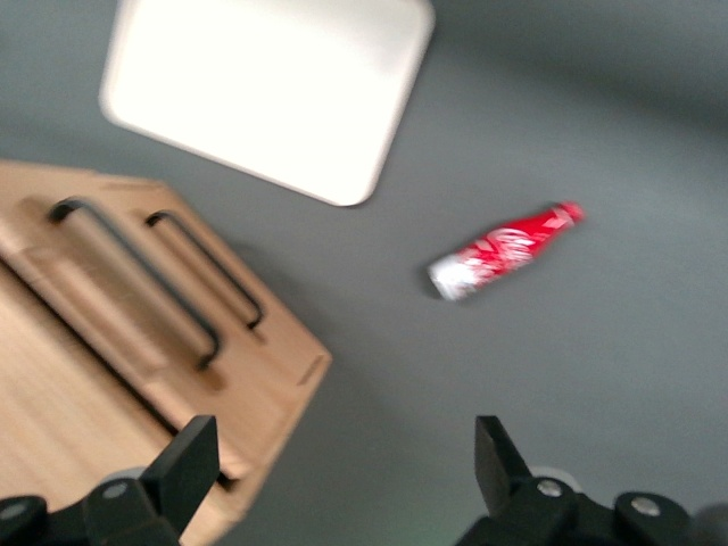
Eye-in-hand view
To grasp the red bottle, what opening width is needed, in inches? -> 2.1 inches.
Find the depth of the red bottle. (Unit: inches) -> 21.0 inches.
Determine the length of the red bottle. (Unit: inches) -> 8.0 inches.
